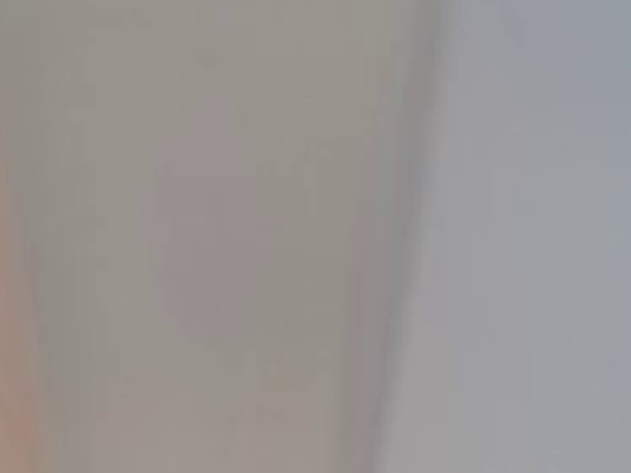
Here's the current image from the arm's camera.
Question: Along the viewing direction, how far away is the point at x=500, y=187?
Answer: About 59.1 centimeters from the camera.

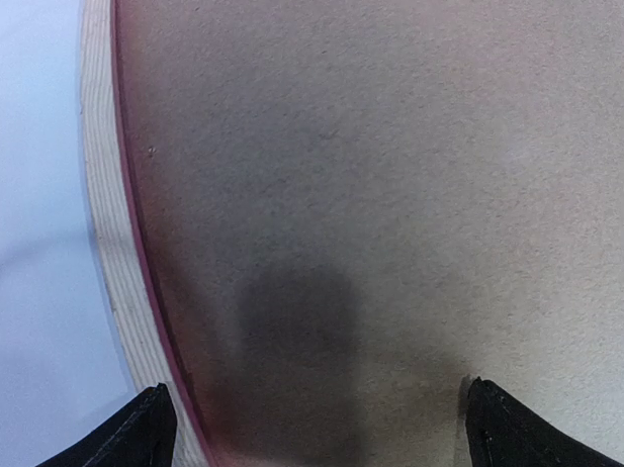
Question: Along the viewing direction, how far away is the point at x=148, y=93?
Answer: About 12.6 centimeters from the camera.

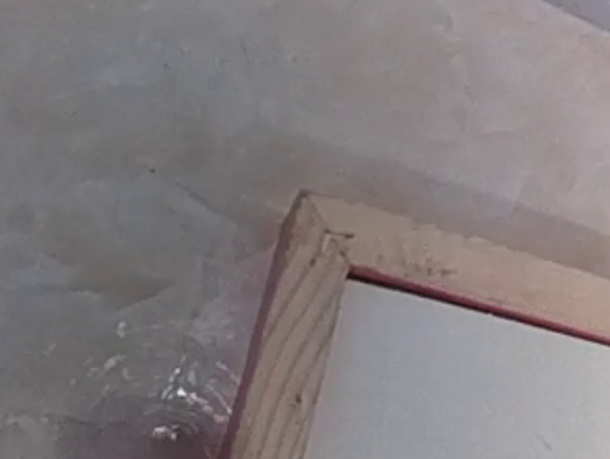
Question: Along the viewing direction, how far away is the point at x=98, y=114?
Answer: About 17.3 centimeters from the camera.

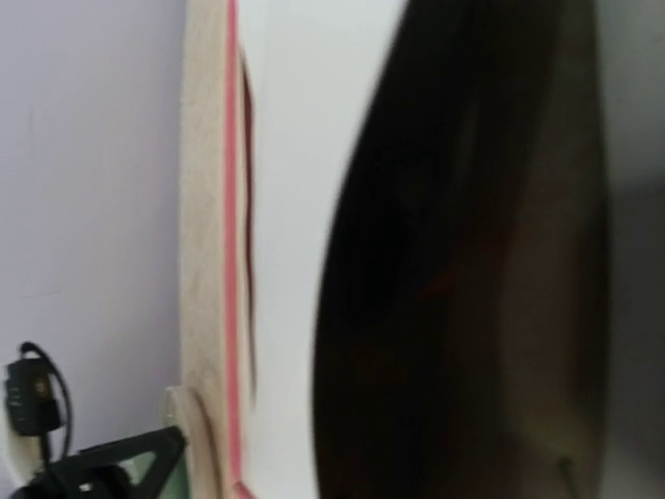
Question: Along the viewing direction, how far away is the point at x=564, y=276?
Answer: About 12.6 centimeters from the camera.

